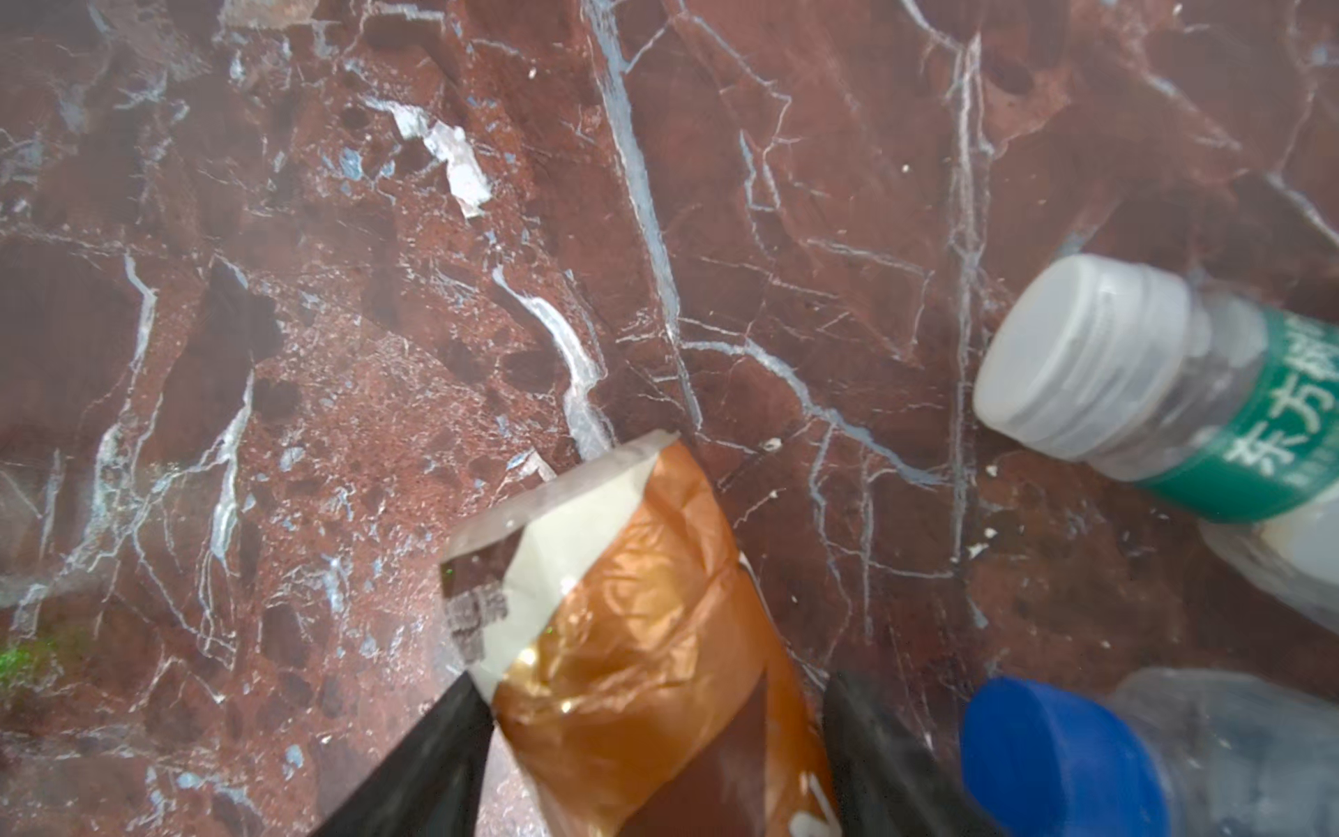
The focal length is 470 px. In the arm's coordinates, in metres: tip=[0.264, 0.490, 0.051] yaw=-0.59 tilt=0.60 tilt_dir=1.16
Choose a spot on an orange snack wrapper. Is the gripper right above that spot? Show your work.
Orange snack wrapper: pixel (637, 637)
Spot straight below the gripper: (647, 691)
Gap right in the picture ~ 0.001 m
Gap up in the picture ~ 0.018 m
Picture right, in the arm's axes = (cos(yaw), sin(yaw)) = (cos(-0.59), sin(-0.59)) = (0.831, -0.556)
Picture up, in the arm's axes = (-sin(yaw), cos(yaw)) = (0.556, 0.831)
Move = gap right * picture right + gap up * picture up = 0.001 * (0.831, -0.556) + 0.018 * (0.556, 0.831) = (0.011, 0.014) m
Goal = tip + move = (0.264, 0.490) + (0.011, 0.014) = (0.275, 0.504) m
Length of the move = sqrt(0.011**2 + 0.014**2) = 0.018 m
Lined up (within 0.02 m)? 0.018 < 0.02, so yes
